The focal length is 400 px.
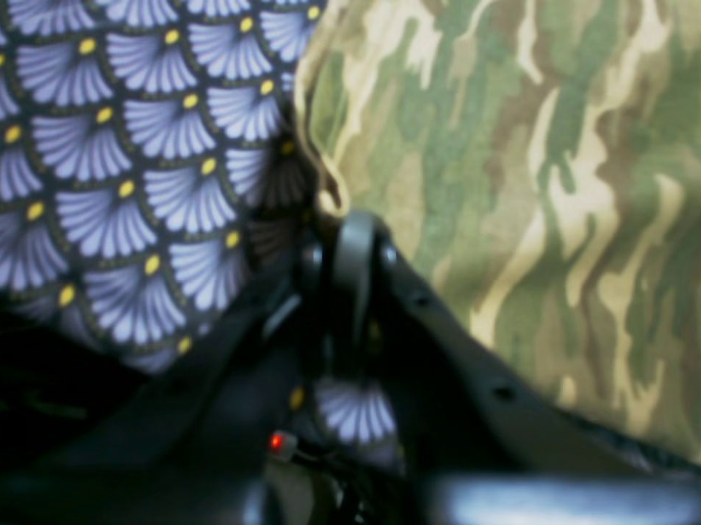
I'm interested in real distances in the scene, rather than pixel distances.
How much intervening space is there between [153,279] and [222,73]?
0.266 feet

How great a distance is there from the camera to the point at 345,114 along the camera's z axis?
14.3 cm

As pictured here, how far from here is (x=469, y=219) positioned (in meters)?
0.141

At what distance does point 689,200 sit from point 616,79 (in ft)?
0.191

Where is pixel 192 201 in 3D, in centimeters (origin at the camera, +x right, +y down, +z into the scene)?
(-5.4, -2.1, 13.5)

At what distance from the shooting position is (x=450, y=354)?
0.071 metres

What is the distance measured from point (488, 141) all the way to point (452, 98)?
2.2 centimetres

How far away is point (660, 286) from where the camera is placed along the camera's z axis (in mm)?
155

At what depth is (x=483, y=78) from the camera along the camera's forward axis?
162mm

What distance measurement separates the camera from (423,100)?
0.505 ft

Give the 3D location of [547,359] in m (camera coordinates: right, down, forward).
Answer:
(0.067, 0.033, 0.138)

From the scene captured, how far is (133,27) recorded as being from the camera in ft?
0.469

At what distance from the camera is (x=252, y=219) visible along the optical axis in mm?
137

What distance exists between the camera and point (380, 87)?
0.494 ft

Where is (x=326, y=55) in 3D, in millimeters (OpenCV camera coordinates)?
(-9, -78, 150)

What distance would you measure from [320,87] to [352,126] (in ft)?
0.059

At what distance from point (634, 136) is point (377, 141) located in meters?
0.111

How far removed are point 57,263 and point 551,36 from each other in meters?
0.208
